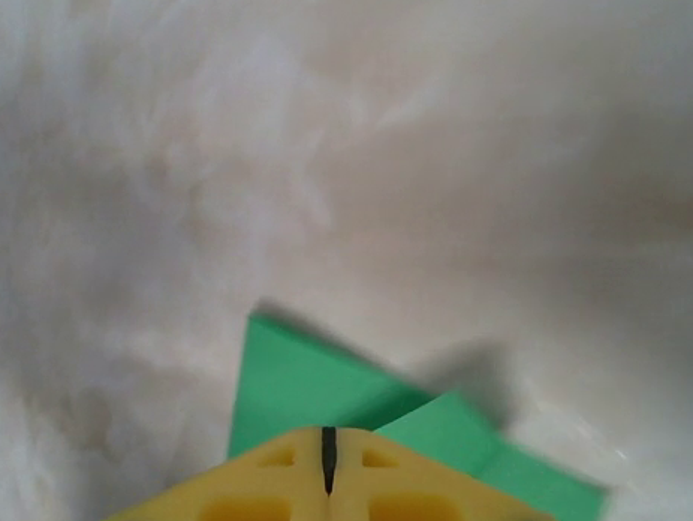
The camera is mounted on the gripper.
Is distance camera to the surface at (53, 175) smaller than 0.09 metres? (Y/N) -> N
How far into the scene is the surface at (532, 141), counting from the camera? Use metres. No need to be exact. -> 0.12 metres
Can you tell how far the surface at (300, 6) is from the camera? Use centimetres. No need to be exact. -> 15 centimetres
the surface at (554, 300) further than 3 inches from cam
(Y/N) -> Y
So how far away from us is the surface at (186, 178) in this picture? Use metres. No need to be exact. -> 0.18 metres
